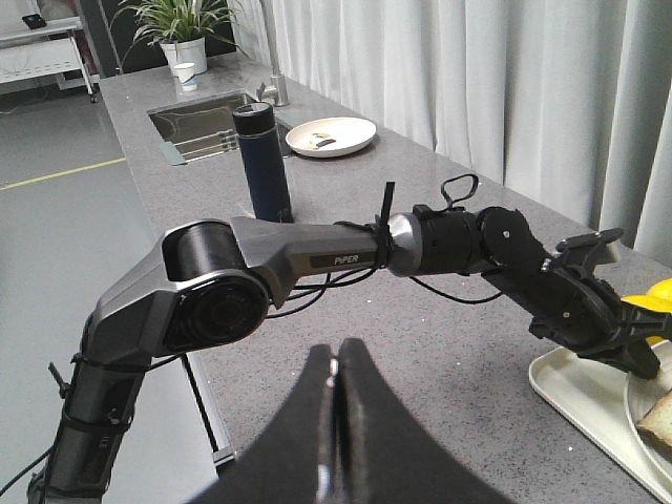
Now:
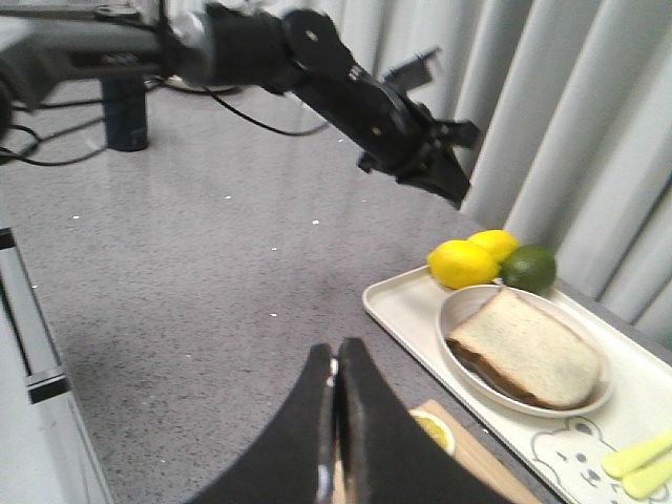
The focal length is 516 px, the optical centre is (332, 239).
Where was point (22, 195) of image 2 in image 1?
hidden
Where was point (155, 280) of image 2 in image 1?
hidden
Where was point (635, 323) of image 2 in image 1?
out of view
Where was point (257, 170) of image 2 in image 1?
hidden
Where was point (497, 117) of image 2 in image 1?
[665, 142]
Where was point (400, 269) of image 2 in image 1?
hidden
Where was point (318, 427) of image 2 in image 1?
on the gripper
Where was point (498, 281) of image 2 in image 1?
out of view
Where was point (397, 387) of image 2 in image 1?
[583, 487]
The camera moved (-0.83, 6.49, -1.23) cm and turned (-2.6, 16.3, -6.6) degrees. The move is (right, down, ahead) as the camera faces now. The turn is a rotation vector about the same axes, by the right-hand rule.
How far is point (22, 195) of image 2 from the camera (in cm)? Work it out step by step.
In image 1: hidden, so can't triangulate
Estimated depth ~ 72.9 cm
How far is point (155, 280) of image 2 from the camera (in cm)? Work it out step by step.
In image 1: hidden, so can't triangulate
Estimated depth ~ 62.2 cm
